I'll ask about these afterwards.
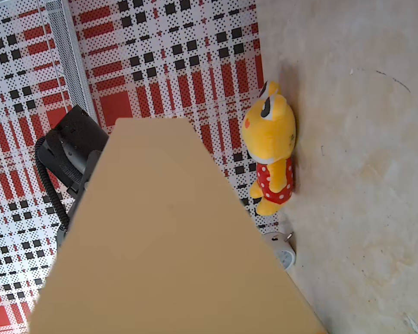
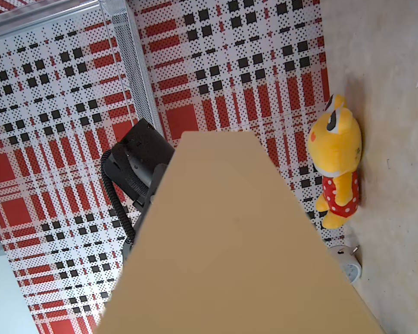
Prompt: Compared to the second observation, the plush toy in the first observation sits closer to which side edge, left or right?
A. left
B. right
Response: A

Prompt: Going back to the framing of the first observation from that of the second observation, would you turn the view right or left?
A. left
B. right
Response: B

